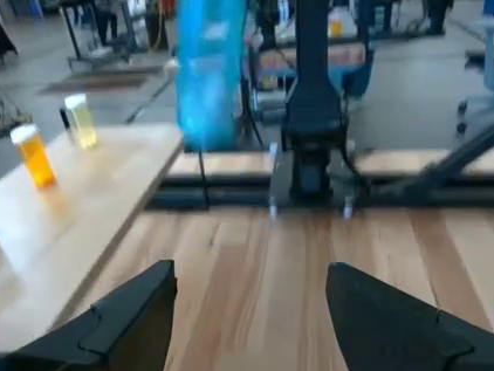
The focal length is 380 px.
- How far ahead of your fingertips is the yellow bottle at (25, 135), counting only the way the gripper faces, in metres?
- Around 0.290 metres
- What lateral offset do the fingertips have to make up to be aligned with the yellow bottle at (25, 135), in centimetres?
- Left 21.3 centimetres
